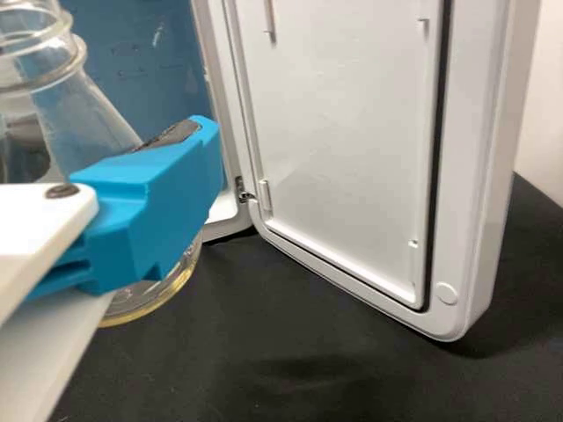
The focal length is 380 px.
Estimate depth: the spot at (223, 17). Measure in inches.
Approx. 13.5 inches.
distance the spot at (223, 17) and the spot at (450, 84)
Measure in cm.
Approx. 22.3 centimeters.
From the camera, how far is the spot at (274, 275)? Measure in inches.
Approx. 15.7 inches.
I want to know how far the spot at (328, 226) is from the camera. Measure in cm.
Approx. 34.3 centimeters.
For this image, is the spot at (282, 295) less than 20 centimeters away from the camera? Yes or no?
No.
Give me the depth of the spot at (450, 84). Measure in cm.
Approx. 20.3 centimeters.
